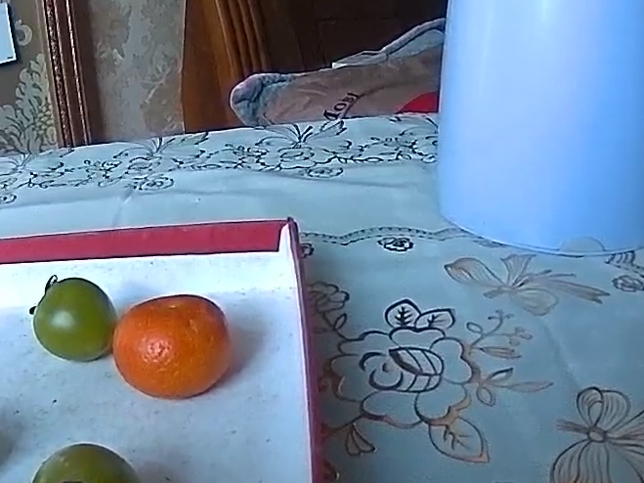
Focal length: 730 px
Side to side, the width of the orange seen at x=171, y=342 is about 0.044 metres.
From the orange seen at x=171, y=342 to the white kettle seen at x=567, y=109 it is 0.240 metres.
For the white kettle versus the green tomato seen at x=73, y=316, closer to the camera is the green tomato.
